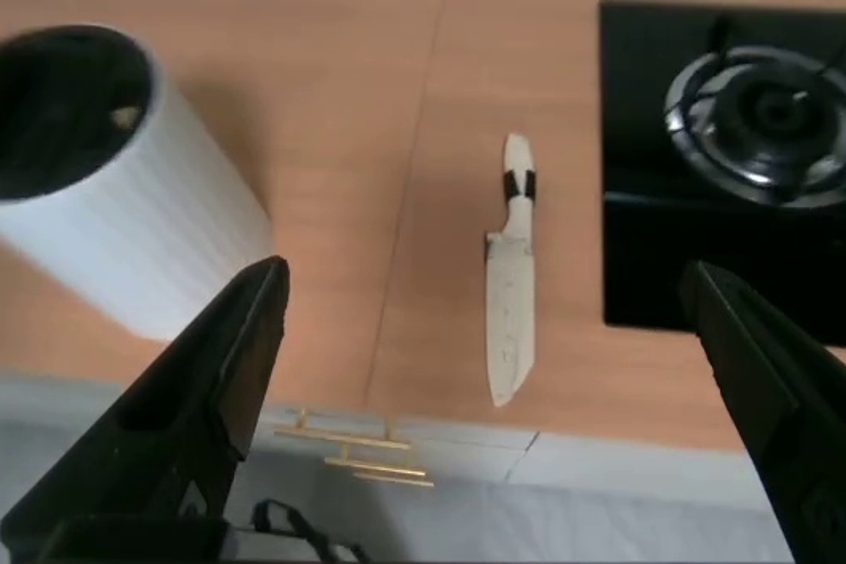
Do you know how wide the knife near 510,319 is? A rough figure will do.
I'd put it at 4 cm.

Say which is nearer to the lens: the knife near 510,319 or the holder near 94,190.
The holder, I think.

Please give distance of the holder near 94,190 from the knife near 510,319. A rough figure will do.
It comes to 30 cm.

